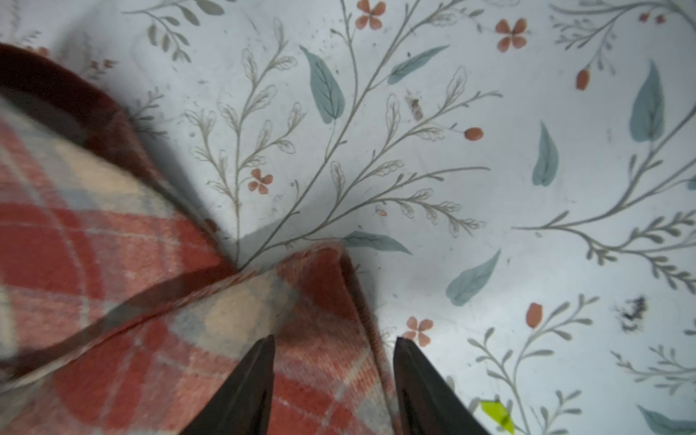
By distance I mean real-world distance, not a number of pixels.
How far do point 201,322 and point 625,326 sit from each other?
199 mm

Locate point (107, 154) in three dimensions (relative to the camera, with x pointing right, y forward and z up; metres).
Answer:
(-0.107, 0.112, 0.025)

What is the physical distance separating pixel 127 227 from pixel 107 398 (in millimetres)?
77

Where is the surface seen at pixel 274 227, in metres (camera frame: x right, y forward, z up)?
(-0.033, 0.123, -0.006)

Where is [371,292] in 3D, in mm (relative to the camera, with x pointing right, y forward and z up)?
(16, 123, -37)

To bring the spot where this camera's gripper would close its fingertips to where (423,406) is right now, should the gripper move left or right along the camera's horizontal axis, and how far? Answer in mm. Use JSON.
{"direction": "right", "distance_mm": 23}

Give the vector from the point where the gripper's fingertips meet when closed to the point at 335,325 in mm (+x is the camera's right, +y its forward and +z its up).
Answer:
(-2, 21, 1)

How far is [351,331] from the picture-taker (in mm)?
116

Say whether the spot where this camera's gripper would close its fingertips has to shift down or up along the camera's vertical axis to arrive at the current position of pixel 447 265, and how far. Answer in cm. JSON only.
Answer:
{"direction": "up", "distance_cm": 2.7}

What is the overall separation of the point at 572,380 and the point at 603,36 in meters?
0.150

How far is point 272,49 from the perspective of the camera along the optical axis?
11.7 centimetres

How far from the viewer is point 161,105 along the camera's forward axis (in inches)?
4.80

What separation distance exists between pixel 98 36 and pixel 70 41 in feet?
0.049

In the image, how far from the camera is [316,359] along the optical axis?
117mm

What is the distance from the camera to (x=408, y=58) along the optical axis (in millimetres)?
115

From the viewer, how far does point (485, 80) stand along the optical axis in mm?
113

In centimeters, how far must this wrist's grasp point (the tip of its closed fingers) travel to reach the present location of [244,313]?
4.9

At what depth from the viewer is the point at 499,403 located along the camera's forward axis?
122 millimetres

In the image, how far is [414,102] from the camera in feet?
0.379

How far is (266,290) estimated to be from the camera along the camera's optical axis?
0.372 feet

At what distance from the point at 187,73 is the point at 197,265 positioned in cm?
8.8

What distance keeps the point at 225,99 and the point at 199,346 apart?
0.111 meters
